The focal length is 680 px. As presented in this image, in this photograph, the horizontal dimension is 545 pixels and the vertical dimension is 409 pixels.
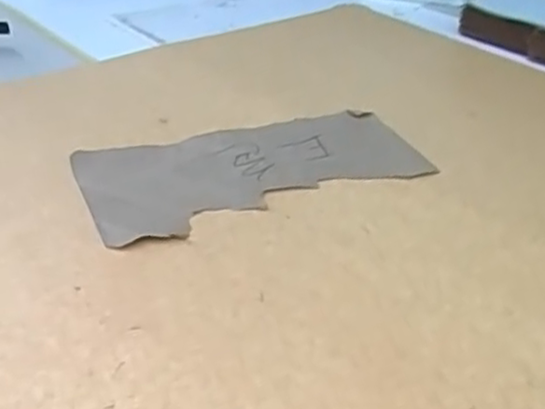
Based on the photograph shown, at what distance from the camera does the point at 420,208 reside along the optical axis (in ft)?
1.803

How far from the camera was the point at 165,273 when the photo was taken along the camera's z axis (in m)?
0.470

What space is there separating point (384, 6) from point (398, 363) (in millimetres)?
769

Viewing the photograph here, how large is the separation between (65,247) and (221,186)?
0.141 meters

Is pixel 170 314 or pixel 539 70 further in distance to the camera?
pixel 539 70

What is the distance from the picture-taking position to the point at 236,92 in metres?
0.736

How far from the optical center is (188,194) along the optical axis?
557 mm

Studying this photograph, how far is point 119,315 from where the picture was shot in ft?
1.413

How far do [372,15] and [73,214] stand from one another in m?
0.618

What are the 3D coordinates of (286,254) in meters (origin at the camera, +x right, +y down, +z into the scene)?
(0.010, 0.036, 0.490)

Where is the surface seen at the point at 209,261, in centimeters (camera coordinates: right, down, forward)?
(-4.5, 4.1, 48.8)

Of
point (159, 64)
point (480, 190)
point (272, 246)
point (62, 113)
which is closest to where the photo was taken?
point (272, 246)

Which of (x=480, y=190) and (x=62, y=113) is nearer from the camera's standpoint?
(x=480, y=190)

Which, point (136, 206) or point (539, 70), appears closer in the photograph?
point (136, 206)

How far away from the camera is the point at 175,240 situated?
1.641ft

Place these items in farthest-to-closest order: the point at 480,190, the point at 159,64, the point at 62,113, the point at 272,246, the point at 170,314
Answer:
1. the point at 159,64
2. the point at 62,113
3. the point at 480,190
4. the point at 272,246
5. the point at 170,314

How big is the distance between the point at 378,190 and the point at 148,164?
0.201 m

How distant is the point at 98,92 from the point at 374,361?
1.496 feet

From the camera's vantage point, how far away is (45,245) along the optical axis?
1.604 ft

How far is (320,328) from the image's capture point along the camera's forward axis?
42.7cm

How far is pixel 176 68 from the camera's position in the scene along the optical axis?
77.0cm

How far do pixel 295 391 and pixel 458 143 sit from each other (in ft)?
1.172

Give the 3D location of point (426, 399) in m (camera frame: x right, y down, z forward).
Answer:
(0.086, 0.110, 0.380)
